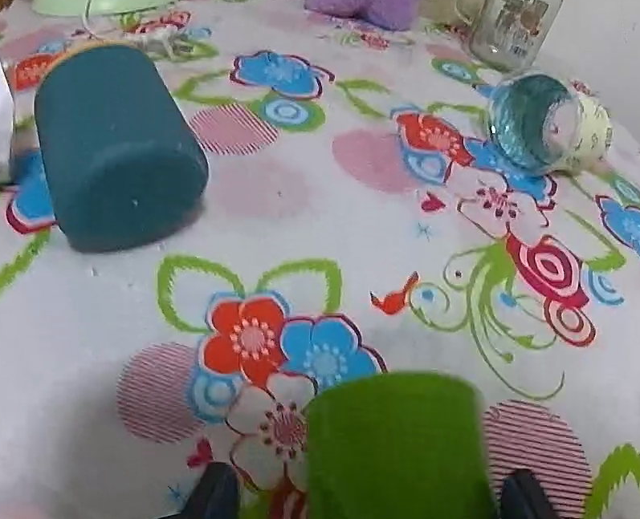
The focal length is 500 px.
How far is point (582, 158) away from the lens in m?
0.302

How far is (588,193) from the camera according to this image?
0.328m

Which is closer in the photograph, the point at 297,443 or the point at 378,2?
the point at 297,443

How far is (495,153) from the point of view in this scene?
32.8cm

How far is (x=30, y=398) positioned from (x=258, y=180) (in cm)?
15.1

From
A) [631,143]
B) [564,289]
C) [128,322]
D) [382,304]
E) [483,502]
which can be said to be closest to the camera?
[483,502]

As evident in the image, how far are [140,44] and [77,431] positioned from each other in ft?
1.051

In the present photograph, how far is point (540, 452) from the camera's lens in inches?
6.52

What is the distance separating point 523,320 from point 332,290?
0.091m

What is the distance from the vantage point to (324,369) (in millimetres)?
175

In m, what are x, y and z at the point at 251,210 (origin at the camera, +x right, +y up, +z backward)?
(-0.032, 0.023, -0.230)

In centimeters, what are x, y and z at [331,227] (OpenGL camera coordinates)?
(0.5, 1.5, -23.2)

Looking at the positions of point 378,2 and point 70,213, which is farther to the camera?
point 378,2

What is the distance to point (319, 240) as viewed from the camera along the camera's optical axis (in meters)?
0.224

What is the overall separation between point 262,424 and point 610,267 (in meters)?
0.233

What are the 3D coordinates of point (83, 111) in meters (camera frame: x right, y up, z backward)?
(-0.095, 0.063, -0.179)

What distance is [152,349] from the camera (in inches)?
6.59

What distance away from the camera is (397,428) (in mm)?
111

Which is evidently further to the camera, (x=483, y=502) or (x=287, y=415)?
(x=287, y=415)

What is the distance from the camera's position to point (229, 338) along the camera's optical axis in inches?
6.96

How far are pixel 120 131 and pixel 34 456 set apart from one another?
0.117 meters

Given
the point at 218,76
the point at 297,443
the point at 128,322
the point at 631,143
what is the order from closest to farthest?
1. the point at 297,443
2. the point at 128,322
3. the point at 218,76
4. the point at 631,143

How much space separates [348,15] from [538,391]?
1.480ft
